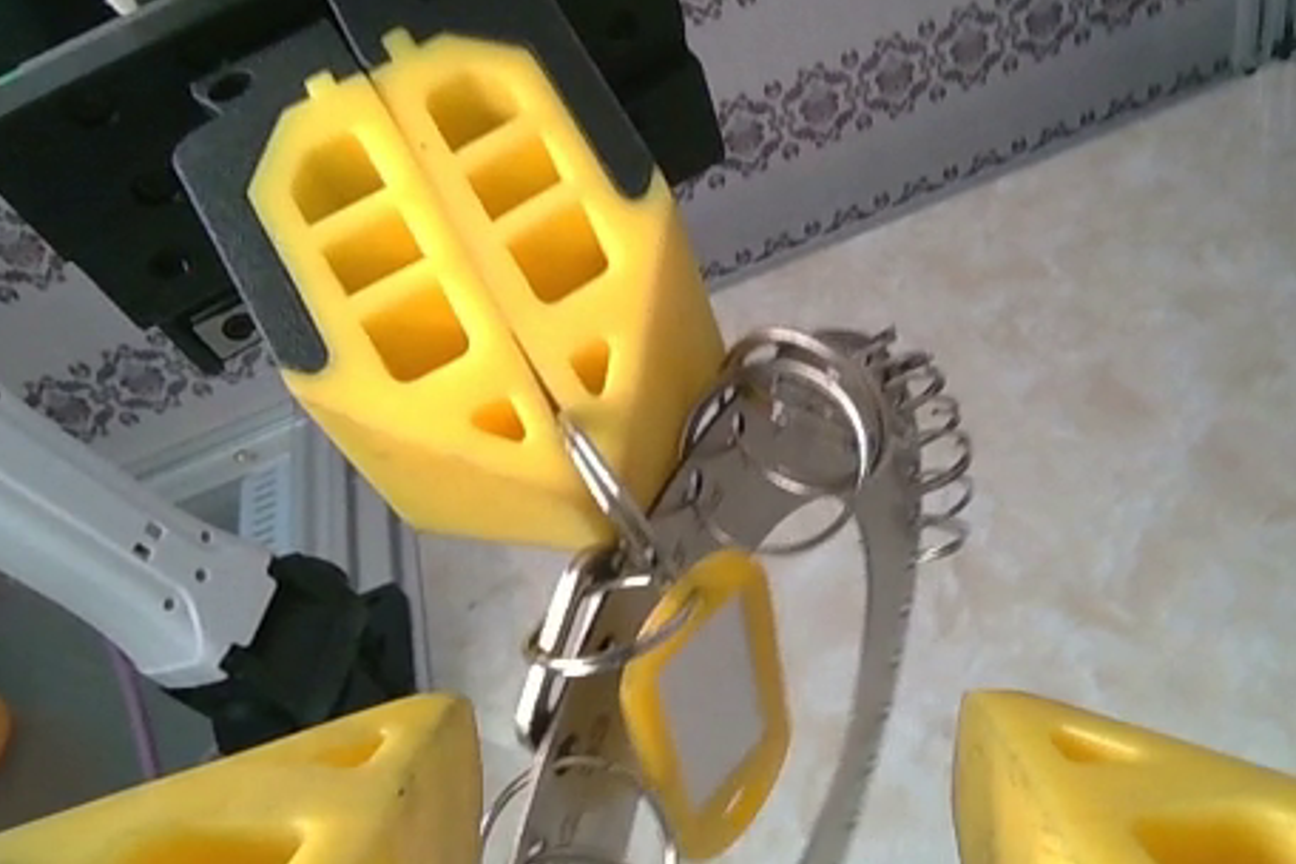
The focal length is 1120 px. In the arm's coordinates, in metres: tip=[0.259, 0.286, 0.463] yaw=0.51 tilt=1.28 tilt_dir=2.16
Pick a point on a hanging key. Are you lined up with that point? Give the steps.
Hanging key: pixel (711, 754)
Where the gripper would land if lowered vertically: below the image
Offset right in the image ≈ -0.008 m
Offset up in the image ≈ 0.014 m
Image right, in the arm's axes = (cos(yaw), sin(yaw)) = (cos(0.51), sin(0.51)) = (0.873, 0.488)
Image up, in the arm's axes = (-sin(yaw), cos(yaw)) = (-0.488, 0.873)
Move = offset right × image right + offset up × image up = -0.008 × (0.873, 0.488) + 0.014 × (-0.488, 0.873) = (-0.014, 0.008) m
Goal = tip + move = (0.259, 0.286) + (-0.014, 0.008) = (0.245, 0.294) m
Length of the move = √((-0.014)² + 0.008²) = 0.016 m
Lined up (within 0.02 m)? 0.016 < 0.02, so yes
